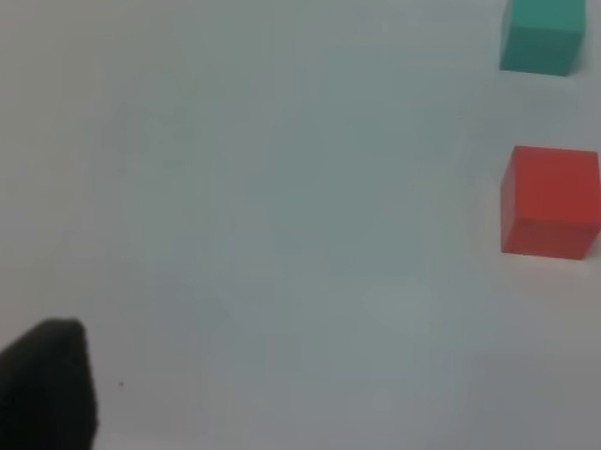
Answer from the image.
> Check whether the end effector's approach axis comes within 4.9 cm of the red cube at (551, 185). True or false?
False
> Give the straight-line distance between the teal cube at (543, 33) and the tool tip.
Roughly 317 mm
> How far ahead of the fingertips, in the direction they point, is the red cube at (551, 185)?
Roughly 211 mm
